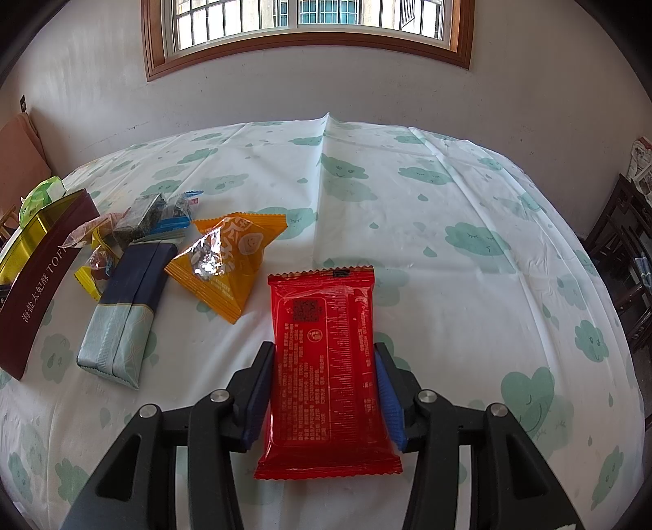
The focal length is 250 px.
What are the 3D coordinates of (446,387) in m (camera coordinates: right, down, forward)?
(0.067, 0.056, 0.114)

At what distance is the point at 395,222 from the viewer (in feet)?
0.666

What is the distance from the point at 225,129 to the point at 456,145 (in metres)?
0.463

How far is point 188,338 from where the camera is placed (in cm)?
13.2

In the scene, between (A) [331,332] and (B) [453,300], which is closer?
(A) [331,332]

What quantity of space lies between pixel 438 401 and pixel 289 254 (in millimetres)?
137

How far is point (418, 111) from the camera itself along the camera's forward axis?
865 millimetres

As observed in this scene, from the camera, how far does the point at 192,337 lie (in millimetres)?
133

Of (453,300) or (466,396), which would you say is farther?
(453,300)

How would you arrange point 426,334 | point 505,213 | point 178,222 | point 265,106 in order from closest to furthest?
point 426,334 → point 178,222 → point 505,213 → point 265,106

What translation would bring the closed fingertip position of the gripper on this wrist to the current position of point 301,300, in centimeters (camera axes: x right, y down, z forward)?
(-1.1, -2.7, 0.0)

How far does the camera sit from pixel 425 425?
65mm

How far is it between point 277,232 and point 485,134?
1.282 meters

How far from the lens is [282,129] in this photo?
38.9cm

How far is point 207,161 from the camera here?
300 mm

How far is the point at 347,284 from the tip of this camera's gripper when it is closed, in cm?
3.8

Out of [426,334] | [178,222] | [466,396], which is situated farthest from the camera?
[178,222]

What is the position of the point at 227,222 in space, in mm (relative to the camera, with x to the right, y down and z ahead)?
(-57, -36, 142)

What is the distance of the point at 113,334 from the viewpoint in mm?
112

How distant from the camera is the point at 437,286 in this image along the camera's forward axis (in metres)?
0.158

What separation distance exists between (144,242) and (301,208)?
138 millimetres

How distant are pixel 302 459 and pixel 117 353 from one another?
0.381ft

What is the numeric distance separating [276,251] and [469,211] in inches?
7.83

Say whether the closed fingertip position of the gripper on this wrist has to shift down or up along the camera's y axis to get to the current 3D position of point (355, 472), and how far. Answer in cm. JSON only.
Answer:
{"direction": "down", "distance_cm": 3.9}

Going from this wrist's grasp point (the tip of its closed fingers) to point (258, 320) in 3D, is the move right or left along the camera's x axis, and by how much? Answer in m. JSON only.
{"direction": "left", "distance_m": 0.037}

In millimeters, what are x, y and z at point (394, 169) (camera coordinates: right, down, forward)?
(89, -136, 273)

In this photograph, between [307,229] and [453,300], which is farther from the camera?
[307,229]
